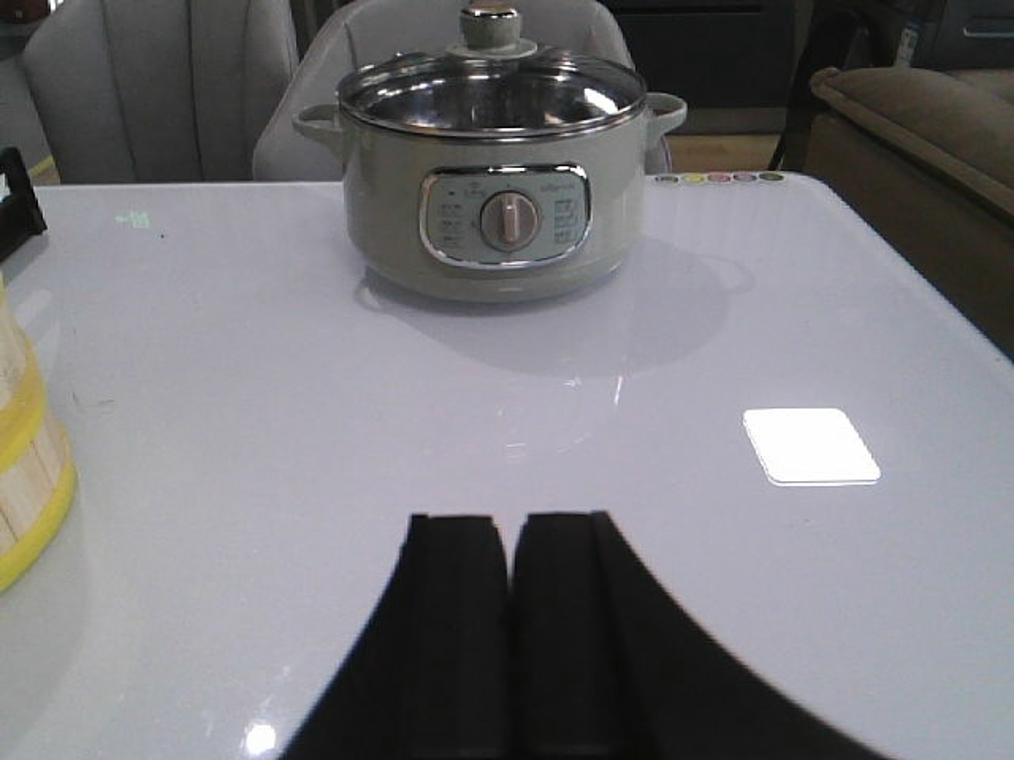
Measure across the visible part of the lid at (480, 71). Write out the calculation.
Real size ≈ 21.9 cm
Endpoints: (360, 71), (631, 71)
Size in pixels = 631 - 360 = 271 px
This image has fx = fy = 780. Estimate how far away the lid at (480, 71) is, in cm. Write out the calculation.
Distance = focal length × real size / size in pixels = 780 × 21.9 / 271 = 63.0 cm
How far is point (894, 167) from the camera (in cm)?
135.7
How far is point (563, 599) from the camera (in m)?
0.101
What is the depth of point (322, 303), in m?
0.620
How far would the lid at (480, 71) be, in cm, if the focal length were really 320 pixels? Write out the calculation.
Distance = focal length × real size / size in pixels = 320 × 21.9 / 271 = 25.9 cm
